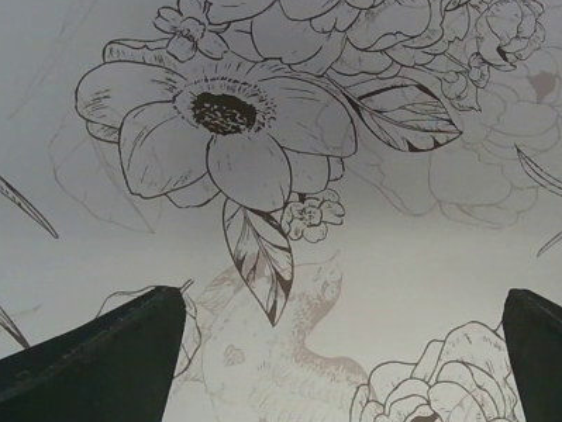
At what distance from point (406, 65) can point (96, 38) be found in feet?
0.368

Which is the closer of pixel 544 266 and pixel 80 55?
pixel 80 55

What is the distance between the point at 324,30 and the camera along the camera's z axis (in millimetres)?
208

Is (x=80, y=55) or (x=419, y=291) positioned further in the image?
(x=419, y=291)

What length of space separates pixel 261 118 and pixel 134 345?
4.39 inches

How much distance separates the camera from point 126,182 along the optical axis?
207mm

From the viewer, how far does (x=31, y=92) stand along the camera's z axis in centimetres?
20.1

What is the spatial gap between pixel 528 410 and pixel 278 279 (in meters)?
0.113

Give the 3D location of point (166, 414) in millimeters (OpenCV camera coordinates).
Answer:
(-44, 79, 218)

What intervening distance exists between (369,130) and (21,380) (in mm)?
156

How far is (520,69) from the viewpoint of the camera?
0.707 feet

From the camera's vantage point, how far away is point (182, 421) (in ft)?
0.717

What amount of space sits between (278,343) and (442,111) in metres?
0.113

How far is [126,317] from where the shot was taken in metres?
0.121

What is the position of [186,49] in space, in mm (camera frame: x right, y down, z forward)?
(-33, -57, 204)

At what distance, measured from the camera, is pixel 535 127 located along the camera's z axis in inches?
8.61

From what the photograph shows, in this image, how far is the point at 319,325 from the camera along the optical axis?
0.219 meters

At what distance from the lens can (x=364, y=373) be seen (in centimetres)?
22.3

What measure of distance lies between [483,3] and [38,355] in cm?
19.7

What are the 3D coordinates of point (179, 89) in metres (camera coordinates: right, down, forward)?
(-0.036, -0.044, 0.205)
